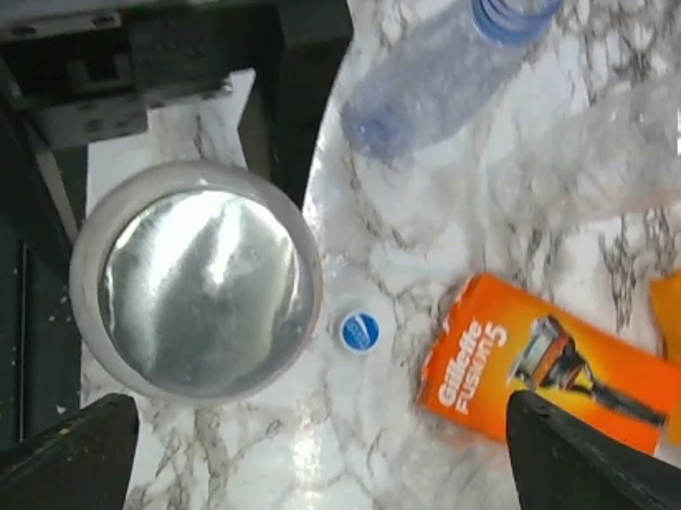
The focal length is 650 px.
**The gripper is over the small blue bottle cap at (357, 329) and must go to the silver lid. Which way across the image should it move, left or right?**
left

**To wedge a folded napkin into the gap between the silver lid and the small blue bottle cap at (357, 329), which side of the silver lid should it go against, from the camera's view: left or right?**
right

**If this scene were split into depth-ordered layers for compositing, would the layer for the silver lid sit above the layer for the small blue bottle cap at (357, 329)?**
yes

